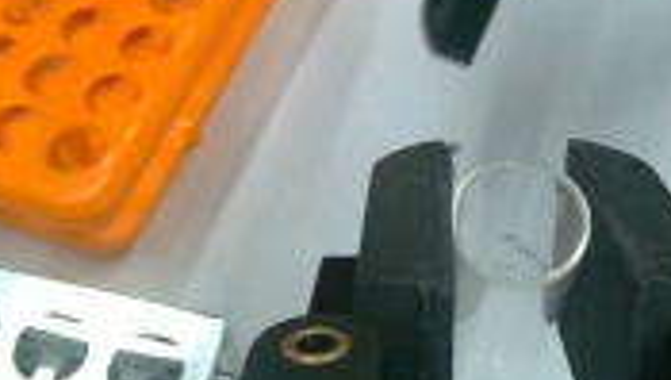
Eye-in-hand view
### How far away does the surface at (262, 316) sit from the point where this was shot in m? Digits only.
0.293

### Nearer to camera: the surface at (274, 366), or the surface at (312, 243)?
surface at (274, 366)

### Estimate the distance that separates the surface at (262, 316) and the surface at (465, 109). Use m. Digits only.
0.116

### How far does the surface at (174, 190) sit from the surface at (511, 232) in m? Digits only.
0.234

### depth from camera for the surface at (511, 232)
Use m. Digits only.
0.097

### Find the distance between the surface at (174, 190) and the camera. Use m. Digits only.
0.317

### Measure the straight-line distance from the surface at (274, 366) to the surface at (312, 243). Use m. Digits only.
0.236

